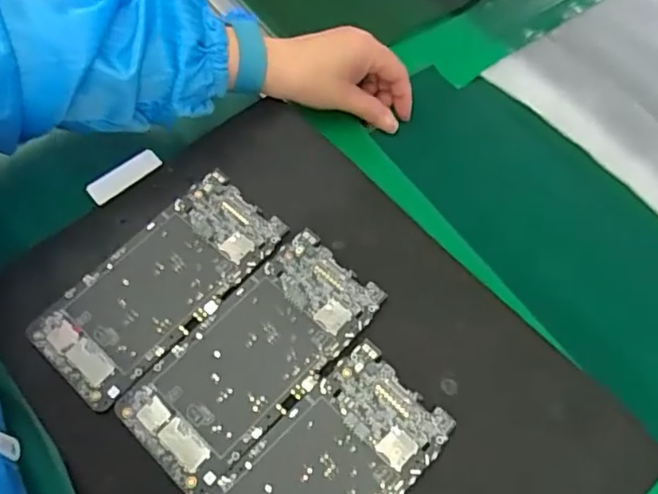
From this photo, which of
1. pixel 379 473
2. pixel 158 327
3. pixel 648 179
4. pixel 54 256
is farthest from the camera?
pixel 648 179

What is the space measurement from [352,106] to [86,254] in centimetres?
22.0

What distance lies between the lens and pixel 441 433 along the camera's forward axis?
0.34m

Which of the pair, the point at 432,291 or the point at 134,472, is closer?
the point at 134,472

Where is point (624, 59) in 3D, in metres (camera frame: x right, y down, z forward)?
(0.250, -0.159, 0.517)

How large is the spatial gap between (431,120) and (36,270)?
317mm

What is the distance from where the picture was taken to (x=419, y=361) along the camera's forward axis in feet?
1.17

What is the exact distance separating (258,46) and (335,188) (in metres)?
0.12

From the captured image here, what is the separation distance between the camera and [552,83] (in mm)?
504

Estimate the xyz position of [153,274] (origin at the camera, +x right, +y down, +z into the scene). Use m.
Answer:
(-0.110, 0.017, 0.381)

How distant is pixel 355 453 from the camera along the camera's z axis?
0.33 meters

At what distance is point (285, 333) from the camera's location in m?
0.36

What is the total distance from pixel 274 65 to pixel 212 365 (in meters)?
0.22

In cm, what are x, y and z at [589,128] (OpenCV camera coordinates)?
(20.8, -9.5, 48.9)

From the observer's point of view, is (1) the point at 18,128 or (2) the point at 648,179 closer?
(1) the point at 18,128

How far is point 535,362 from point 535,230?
0.13 m

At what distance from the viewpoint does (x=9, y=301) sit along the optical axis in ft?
1.25

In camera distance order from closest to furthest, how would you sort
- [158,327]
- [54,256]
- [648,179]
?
[158,327] < [54,256] < [648,179]

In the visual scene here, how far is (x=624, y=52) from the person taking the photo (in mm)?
520

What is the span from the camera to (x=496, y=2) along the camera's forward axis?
56.4 centimetres

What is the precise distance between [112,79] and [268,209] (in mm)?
128

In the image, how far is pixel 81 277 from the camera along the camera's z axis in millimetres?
382
